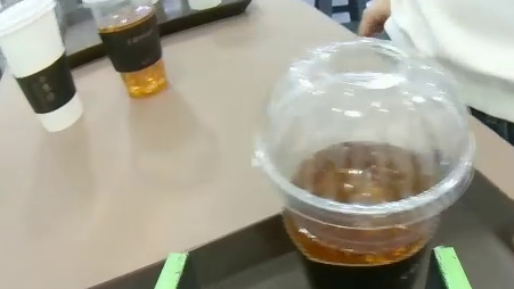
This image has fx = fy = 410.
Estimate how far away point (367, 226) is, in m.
0.146
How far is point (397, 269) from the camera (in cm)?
17.7
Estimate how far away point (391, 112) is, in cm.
15.1
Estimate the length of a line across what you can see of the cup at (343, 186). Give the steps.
Actual size ≈ 10.8 cm
Edges: (303, 265), (413, 55)
Size in pixels = sqrt((413 - 303)^2 + (265 - 55)^2) = 237 px
